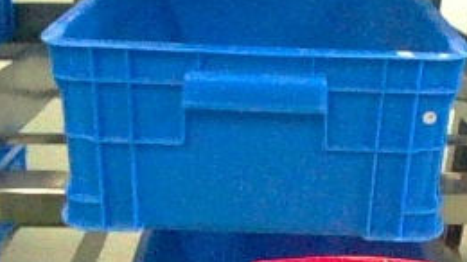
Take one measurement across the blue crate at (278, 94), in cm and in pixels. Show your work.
True span ≈ 29.8 cm
Endpoints: (61, 86), (451, 101)
Span in the image = sqrt((451 - 61)^2 + (101 - 86)^2) = 390 px
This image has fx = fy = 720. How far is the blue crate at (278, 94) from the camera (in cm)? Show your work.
Distance = focal length * true span / span in the image = 720 * 29.8 / 390 = 55.0 cm
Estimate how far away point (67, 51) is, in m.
0.535
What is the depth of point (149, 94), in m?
0.541
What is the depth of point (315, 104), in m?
0.531
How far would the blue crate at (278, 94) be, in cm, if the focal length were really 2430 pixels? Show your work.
Distance = focal length * true span / span in the image = 2430 * 29.8 / 390 = 185.7 cm
